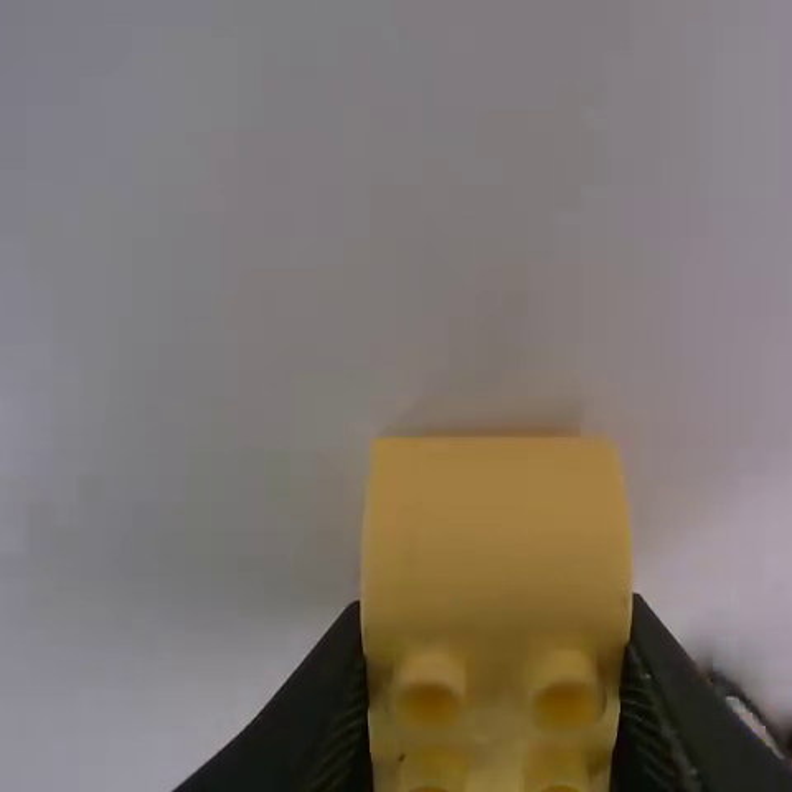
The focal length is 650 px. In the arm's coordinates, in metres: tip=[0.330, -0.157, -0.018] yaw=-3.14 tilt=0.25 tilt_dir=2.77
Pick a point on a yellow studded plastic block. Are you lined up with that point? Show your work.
Yellow studded plastic block: at (495, 535)
Where the gripper would land: (492, 635)
Offset right in the image ≈ -0.001 m
Offset up in the image ≈ 0.026 m
Image right, in the arm's axes = (cos(yaw), sin(yaw)) = (cos(-3.14), sin(-3.14)) = (-1.000, -0.002)
Image up, in the arm's axes = (-sin(yaw), cos(yaw)) = (0.002, -1.000)
Move = offset right × image right + offset up × image up = -0.001 × (-1.000, -0.002) + 0.026 × (0.002, -1.000) = (0.001, -0.026) m
Target = tip + move = (0.330, -0.157) + (0.001, -0.026) = (0.331, -0.183) m
Distance to move = √(0.001² + (-0.026)²) = 0.026 m
Lined up (within 0.02 m)? 0.026 ≥ 0.02, so no
